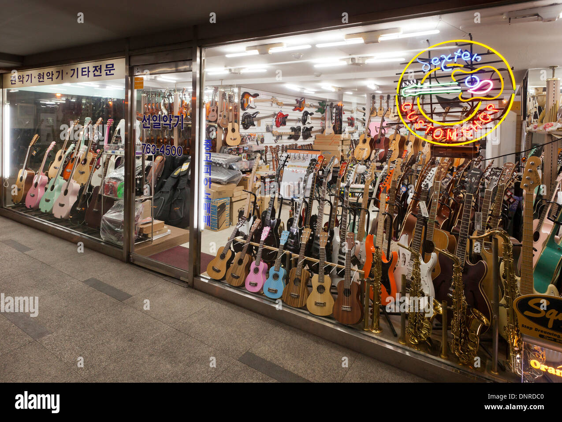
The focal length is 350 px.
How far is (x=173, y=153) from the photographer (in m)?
3.73

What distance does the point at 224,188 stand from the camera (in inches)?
141

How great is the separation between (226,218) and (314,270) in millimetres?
1139

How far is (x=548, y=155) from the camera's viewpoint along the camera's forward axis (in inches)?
84.1

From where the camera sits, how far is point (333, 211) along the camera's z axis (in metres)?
2.95

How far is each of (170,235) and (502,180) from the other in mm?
3598

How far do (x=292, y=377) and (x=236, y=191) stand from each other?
1.85 m

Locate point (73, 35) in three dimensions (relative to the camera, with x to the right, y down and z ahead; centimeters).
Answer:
(-232, -196, 391)

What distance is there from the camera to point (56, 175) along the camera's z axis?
17.3 feet

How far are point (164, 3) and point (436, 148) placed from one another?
235cm

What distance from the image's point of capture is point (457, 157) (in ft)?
8.00

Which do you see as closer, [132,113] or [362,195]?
[362,195]

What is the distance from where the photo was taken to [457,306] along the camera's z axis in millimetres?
2232

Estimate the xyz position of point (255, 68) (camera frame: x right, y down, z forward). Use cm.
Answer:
(-24, -137, 336)

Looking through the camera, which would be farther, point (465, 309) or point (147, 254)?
point (147, 254)

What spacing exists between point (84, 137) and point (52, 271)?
2120 mm

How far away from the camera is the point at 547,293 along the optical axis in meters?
2.03

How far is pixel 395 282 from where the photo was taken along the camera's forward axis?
105 inches

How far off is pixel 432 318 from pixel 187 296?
2.15 meters
